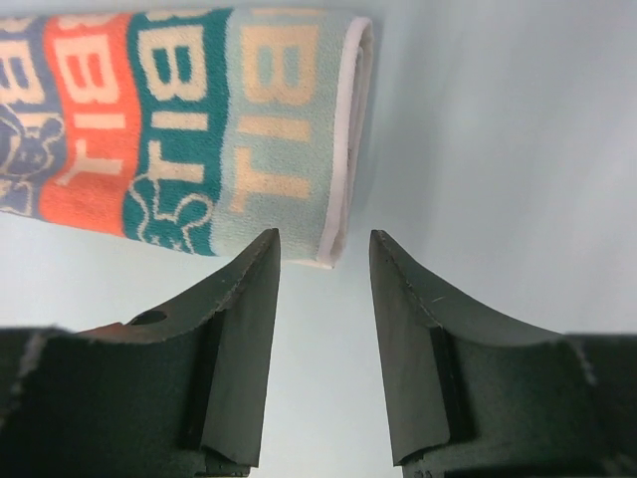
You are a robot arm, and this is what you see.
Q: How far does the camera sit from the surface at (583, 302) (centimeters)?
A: approx. 19.4 centimeters
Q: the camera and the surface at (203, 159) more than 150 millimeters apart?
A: yes
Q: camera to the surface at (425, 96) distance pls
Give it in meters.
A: approx. 0.209 meters
